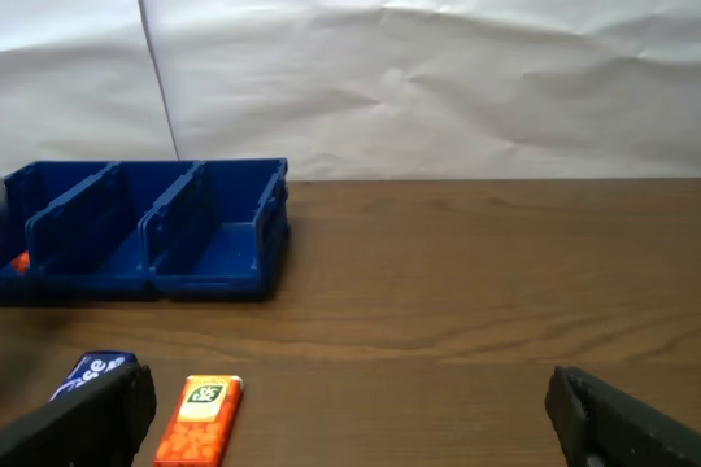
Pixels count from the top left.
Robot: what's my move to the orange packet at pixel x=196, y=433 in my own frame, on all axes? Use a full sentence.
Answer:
In gripper coordinates, the offset from the fingertips to the orange packet at pixel x=196, y=433 is 9.8 centimetres left, 15.3 centimetres down and 9.4 centimetres forward.
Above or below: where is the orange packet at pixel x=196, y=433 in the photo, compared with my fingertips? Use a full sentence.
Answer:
The orange packet at pixel x=196, y=433 appears below the fingertips in the photo.
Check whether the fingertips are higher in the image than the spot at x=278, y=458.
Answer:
Yes.
